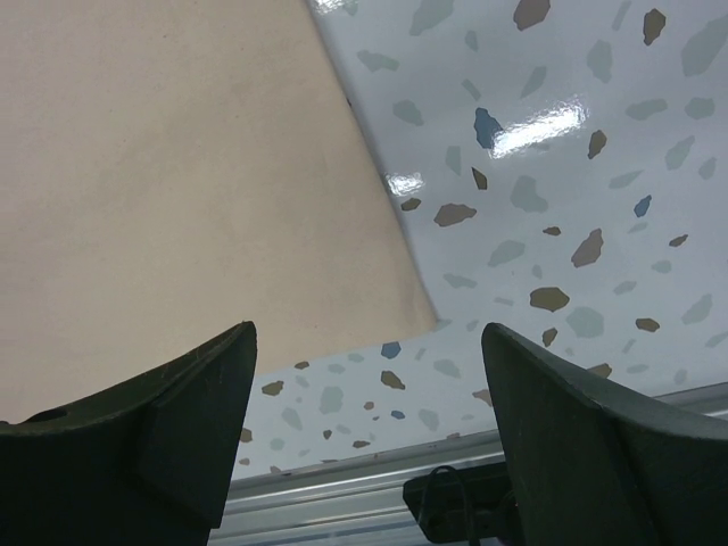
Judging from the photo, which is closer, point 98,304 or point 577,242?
point 577,242

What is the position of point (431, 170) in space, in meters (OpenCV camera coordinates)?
(0.029, -0.054, 0.219)

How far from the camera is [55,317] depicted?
0.290 metres

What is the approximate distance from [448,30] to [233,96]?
0.333ft

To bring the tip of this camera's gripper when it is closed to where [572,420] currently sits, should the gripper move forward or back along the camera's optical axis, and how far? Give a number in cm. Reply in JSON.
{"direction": "back", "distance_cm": 6.7}

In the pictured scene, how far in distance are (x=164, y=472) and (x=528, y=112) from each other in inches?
7.71

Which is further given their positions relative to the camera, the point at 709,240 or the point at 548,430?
the point at 709,240

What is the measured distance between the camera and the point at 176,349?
29.4 centimetres

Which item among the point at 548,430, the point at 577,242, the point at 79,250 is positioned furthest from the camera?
the point at 79,250

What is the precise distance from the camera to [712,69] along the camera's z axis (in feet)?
0.606

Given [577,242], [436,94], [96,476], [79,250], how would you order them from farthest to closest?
[79,250]
[577,242]
[436,94]
[96,476]

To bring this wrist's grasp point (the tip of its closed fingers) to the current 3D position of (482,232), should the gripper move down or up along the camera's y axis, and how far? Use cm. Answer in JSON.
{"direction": "up", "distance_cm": 4.2}

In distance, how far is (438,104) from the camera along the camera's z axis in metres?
0.204

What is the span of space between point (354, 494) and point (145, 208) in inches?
10.25

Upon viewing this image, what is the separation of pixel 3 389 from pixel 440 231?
34.5 cm

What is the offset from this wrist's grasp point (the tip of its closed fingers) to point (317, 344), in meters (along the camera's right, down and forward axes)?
(-0.033, 0.022, 0.130)

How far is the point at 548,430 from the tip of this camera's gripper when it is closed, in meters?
0.069

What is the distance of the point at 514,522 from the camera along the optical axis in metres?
0.292

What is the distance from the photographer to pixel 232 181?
0.230 metres

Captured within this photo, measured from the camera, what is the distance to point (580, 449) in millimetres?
80

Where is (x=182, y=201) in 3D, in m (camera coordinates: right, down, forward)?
(-0.102, -0.042, 0.239)

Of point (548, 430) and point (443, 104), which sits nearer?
point (548, 430)

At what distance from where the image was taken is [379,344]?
27.5cm

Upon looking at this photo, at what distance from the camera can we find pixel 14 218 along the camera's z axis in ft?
0.836

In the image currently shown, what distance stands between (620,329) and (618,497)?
0.211 m

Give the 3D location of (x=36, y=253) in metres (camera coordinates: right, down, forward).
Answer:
(-0.201, -0.016, 0.265)

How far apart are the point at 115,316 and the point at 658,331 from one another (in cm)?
32.8
